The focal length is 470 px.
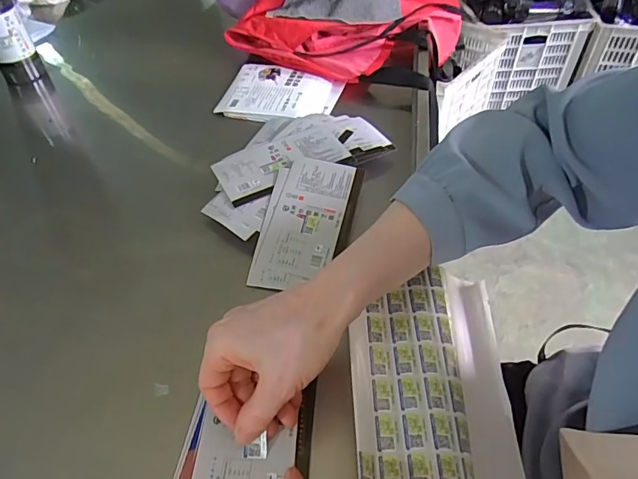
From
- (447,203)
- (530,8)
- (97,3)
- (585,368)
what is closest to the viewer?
(447,203)

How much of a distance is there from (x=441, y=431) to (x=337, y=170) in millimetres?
297

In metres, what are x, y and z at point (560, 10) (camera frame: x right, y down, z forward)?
(0.832, -0.793, 1.620)

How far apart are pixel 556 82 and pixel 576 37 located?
17.7 cm

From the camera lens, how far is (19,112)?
30.22 inches

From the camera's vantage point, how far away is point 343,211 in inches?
20.00

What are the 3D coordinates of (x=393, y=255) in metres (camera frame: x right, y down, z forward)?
(0.053, 0.012, 0.341)

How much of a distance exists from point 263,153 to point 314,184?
80 mm

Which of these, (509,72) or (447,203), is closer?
(447,203)

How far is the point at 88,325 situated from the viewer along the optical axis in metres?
0.429

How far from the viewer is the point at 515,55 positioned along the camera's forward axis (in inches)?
65.49

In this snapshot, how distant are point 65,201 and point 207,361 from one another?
0.336 m

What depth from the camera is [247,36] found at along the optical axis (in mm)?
728

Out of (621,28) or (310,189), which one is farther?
(621,28)

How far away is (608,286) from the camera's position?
4.300 ft

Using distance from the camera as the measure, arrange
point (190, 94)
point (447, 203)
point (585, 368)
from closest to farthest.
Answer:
point (447, 203) < point (585, 368) < point (190, 94)

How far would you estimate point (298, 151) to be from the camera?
560 mm

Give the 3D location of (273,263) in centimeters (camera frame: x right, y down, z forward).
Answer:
(-4.5, 2.4, 46.6)

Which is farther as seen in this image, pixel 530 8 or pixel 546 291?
pixel 530 8

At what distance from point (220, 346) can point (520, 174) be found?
262 mm

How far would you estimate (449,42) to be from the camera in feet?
2.791

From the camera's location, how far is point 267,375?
32.8cm

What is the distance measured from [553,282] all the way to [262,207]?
1090 millimetres
